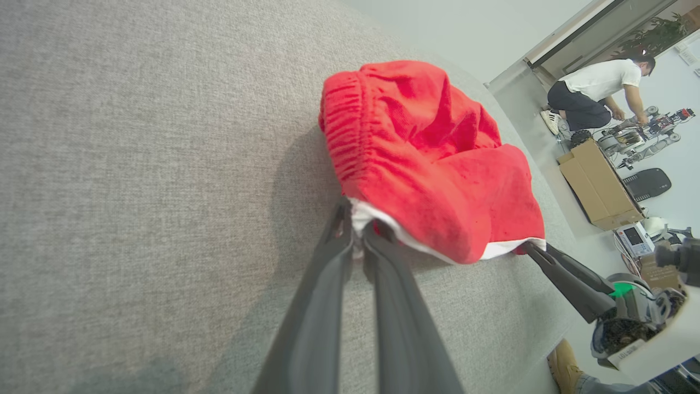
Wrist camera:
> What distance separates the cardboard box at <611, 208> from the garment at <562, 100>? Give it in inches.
approx 45.7in
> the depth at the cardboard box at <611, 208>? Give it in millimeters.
About 1956mm from the camera.
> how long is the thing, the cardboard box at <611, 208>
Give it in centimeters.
70.2cm.
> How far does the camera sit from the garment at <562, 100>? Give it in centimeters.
Looks like 251.7cm.
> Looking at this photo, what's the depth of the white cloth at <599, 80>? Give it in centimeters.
The depth is 226.0cm.
